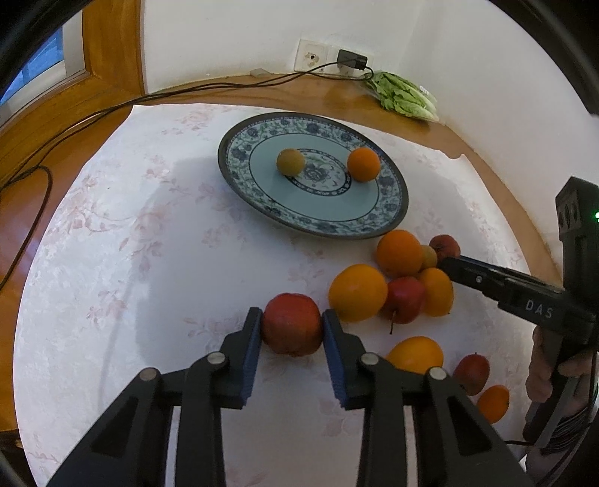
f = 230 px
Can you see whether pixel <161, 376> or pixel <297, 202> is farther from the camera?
pixel <297, 202>
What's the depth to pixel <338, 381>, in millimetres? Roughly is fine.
78
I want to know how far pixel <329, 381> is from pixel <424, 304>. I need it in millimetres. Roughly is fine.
78
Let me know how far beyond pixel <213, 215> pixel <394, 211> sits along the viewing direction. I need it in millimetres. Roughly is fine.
24
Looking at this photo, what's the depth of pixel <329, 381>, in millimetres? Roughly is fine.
117
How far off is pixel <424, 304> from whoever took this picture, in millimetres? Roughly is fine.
131
